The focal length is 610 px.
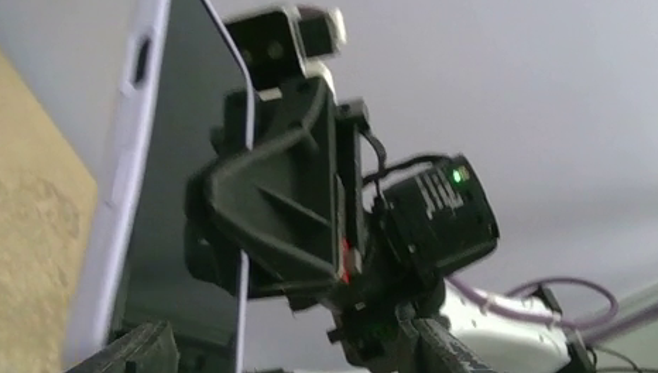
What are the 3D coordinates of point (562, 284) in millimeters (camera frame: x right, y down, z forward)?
(304, 129, 786)

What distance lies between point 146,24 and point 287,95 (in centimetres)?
10.7

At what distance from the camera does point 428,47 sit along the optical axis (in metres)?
0.704

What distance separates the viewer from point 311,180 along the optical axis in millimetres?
269

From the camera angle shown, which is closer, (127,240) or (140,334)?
(140,334)

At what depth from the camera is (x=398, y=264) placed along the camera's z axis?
1.209 feet

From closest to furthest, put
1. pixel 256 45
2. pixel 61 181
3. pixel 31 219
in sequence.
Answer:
pixel 256 45, pixel 31 219, pixel 61 181

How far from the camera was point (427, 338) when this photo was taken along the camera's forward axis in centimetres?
12.7

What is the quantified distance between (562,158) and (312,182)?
21.71 inches

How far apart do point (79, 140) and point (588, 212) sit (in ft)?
2.069

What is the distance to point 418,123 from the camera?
0.731 m

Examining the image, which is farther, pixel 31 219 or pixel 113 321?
pixel 31 219

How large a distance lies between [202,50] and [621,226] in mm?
690

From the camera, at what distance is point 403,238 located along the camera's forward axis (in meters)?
0.343

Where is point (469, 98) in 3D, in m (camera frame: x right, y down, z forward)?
(0.164, -0.102, 0.720)

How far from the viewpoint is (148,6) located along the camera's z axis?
193mm

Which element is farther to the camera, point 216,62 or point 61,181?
point 61,181

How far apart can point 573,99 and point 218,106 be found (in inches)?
23.41

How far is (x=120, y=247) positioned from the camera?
0.147 m

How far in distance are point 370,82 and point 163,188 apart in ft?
1.861

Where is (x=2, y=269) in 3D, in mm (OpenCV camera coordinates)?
(-279, 70, 507)

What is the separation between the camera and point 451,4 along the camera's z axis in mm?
690

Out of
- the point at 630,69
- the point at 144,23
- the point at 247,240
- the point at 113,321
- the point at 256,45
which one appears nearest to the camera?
the point at 113,321
